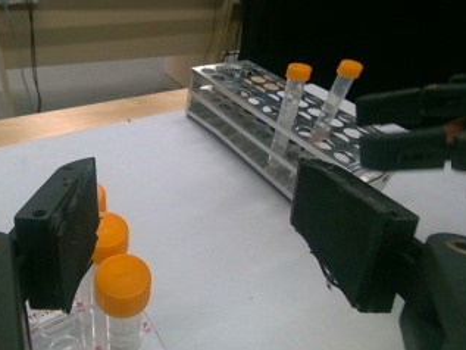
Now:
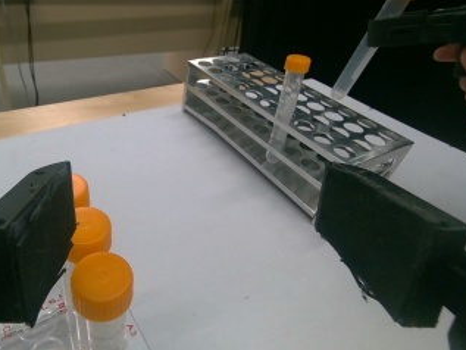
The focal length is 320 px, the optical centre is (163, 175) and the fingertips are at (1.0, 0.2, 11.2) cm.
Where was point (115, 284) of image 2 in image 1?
[135, 283]
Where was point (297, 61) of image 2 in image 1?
[299, 69]
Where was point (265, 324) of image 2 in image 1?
[269, 323]
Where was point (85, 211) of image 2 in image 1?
[104, 215]
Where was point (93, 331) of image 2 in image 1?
[112, 327]
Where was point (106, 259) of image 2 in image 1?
[126, 260]
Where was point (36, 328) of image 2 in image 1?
[53, 327]
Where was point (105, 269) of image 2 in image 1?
[125, 270]
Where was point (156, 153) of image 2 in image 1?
[162, 158]
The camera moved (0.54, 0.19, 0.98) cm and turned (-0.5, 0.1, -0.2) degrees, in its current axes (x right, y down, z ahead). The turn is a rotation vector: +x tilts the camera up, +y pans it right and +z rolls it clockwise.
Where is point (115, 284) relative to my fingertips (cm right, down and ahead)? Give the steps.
Same point in image 1: (135, 283)
Lens distortion: small
Corrected for the turn = (135, 283) rotated by (0.5, -0.1, 0.2) degrees = (134, 280)
Parallax in x = 134 − 115 = 19 px
Pixels from centre = 134 − 163 = -29 px
Depth = (focal length × move right − pixels from centre × move ahead) ÷ parallax = (320 × 0.54 − (-29) × 0.98) ÷ 19 = (172.8 − (-28.42)) ÷ 19 = 201.22 ÷ 19 = 10.6 cm
Right of the camera = (x − centre x) × depth ÷ focal length = (115 − 163) × 10.6 ÷ 320 = -1.6 cm
Down from the camera = (y − centre y) × depth ÷ focal length = (284 − 175) × 10.6 ÷ 320 = 3.6 cm
From the fingertips = (right, down, depth) − fingertips = (-1.6, 3.6, 10.6) − (1.0, 0.2, 11.2) = (-2.6, 3.4, -0.6) cm
Between the fingers? no
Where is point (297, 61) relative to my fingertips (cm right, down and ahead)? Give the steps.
Same point in image 1: (299, 69)
Lens distortion: small
Corrected for the turn = (299, 69) rotated by (0.5, -0.1, 0.2) degrees = (299, 66)
Parallax in y = 66 − 61 = 5 px, too small to triangulate
Depth ≈ 28.2 cm
Right of the camera = (x − centre x) × depth ÷ focal length = (297 − 163) × 28.2 ÷ 320 = 11.8 cm
Down from the camera = (y − centre y) × depth ÷ focal length = (61 − 175) × 28.2 ÷ 320 = -10.0 cm
From the fingertips = (right, down, depth) − fingertips = (11.8, -10.0, 28.2) − (1.0, 0.2, 11.2) = (10.8, -10.2, 17.0) cm
Between the fingers? no
